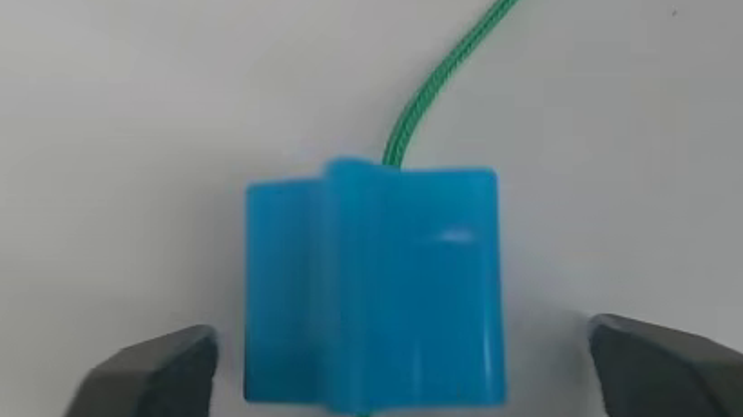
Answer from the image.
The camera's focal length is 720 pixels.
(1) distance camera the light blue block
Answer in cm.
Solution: Measured from the camera, the light blue block is 9.0 centimetres away.
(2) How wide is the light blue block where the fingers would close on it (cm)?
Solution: Edge to edge, the light blue block spans 3.3 centimetres.
